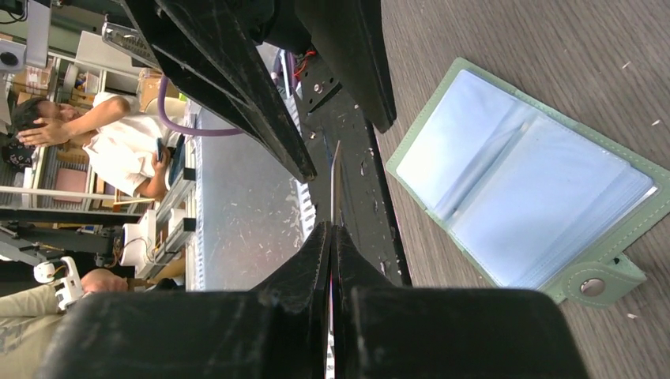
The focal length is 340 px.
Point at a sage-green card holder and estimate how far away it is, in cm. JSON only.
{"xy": [543, 197], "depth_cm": 19.5}
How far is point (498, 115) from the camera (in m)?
0.222
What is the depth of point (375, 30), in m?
0.131
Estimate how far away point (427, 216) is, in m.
0.265
